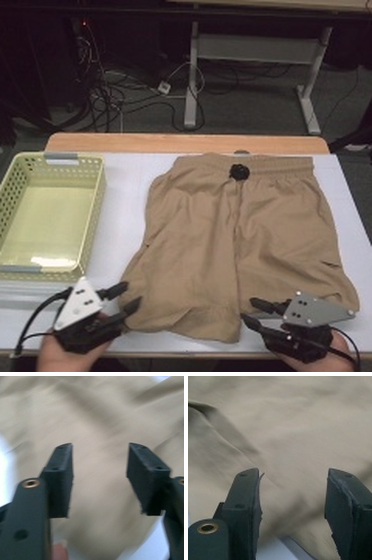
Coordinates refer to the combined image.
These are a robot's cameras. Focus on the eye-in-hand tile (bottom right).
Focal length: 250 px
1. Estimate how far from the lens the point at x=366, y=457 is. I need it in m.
Estimated at 0.202m.
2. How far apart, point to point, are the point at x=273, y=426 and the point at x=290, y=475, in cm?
~6.8cm
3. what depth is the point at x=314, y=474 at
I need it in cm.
The point at x=314, y=474 sits about 18.9cm away.
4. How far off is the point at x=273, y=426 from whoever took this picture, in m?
Close to 0.235m.
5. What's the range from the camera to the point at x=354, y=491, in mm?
It's about 85mm away.
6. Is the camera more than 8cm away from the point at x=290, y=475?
yes
